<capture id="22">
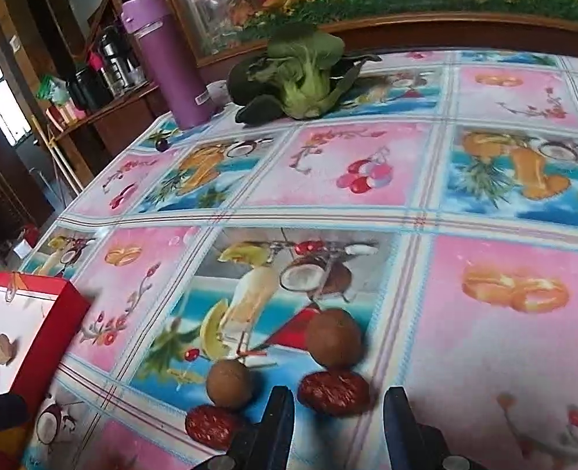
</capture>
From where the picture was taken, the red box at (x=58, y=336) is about 218 millimetres away.
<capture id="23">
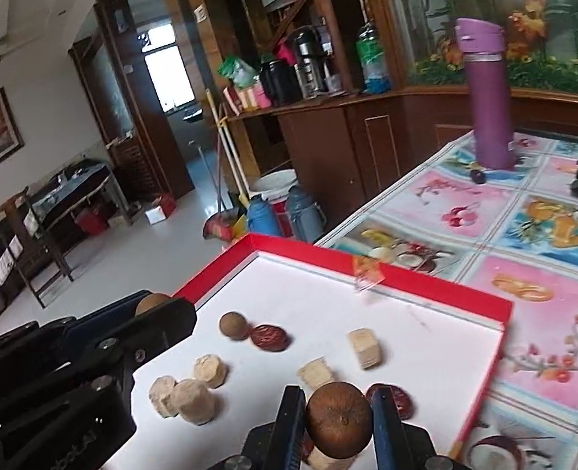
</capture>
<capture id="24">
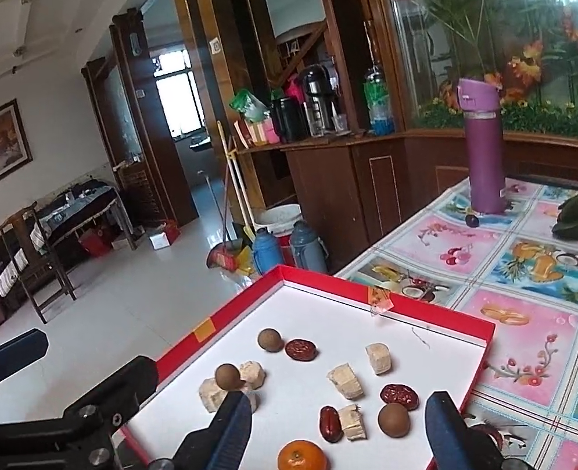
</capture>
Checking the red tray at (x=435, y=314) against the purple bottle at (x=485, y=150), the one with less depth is the red tray.
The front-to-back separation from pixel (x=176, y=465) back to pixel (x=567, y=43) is 786 millimetres.
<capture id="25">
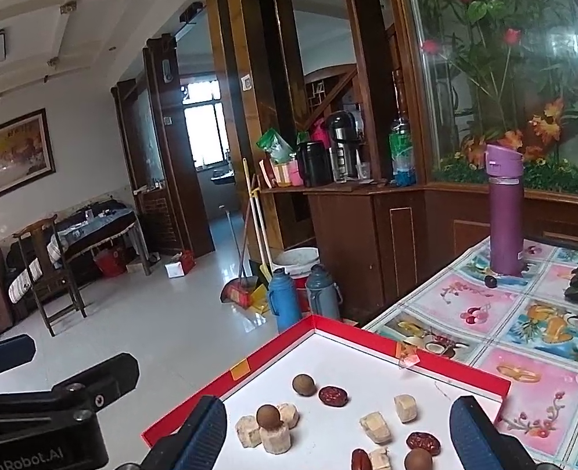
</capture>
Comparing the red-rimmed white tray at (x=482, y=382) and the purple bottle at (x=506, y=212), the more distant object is the purple bottle.
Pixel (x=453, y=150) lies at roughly 1438 millimetres from the camera.
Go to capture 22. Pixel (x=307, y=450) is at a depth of 121 millimetres.
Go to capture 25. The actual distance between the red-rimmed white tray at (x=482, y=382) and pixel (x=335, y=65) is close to 5680 millimetres.
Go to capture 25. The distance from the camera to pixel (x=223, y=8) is 2096 millimetres.
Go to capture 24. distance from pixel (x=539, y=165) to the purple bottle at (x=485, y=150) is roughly 843 millimetres
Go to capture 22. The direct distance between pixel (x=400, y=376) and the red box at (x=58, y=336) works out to 235 millimetres.
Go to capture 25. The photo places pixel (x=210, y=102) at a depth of 5479 millimetres.
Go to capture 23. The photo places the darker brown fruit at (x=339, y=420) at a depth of 101 millimetres.
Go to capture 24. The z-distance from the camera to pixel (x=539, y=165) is 1067 millimetres.
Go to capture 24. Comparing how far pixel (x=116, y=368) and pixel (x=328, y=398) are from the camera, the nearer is pixel (x=328, y=398).
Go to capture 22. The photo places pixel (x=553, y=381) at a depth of 104 millimetres.
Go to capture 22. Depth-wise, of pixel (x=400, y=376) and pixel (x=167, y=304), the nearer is pixel (x=400, y=376).
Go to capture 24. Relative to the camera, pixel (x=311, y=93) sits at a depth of 1819 millimetres.
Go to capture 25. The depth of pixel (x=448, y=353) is 379 millimetres.
